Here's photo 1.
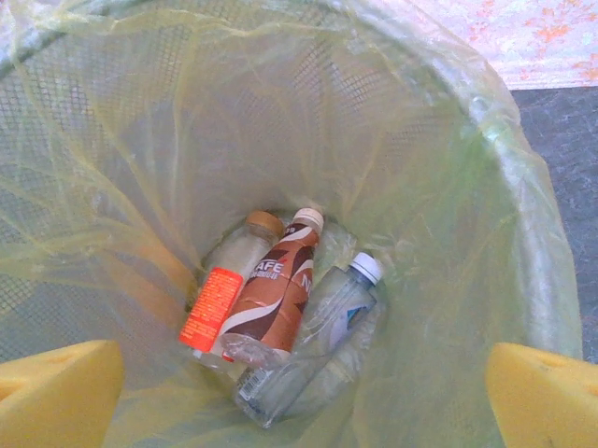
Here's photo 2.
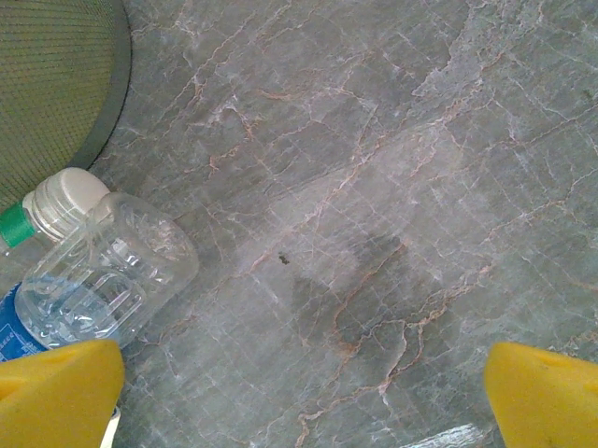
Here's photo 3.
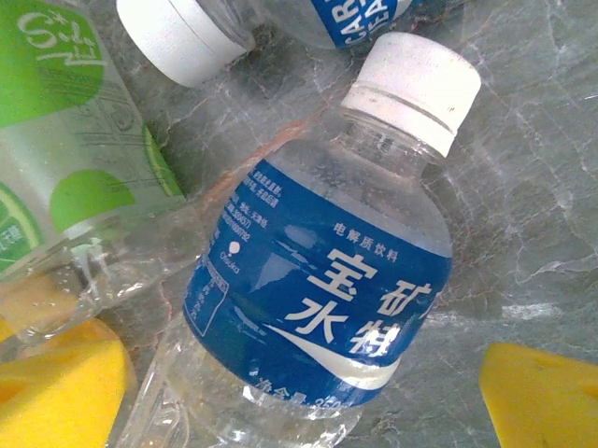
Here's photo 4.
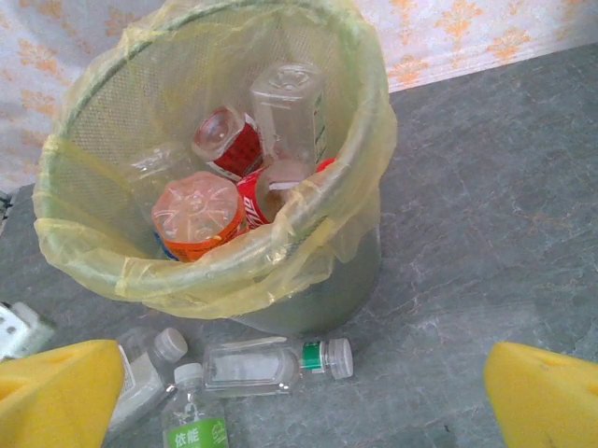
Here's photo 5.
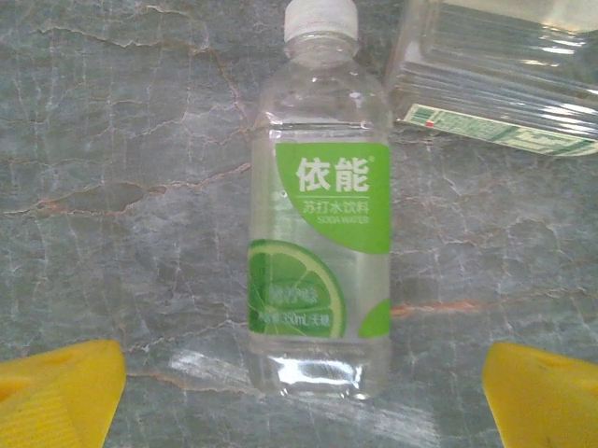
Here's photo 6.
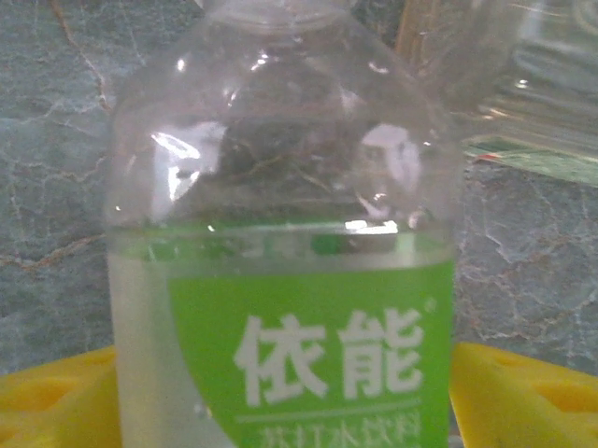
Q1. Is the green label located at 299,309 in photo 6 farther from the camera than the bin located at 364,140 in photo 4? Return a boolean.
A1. false

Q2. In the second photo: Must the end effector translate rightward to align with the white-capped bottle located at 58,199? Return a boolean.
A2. false

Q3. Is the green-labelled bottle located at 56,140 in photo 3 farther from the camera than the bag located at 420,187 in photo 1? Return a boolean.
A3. false

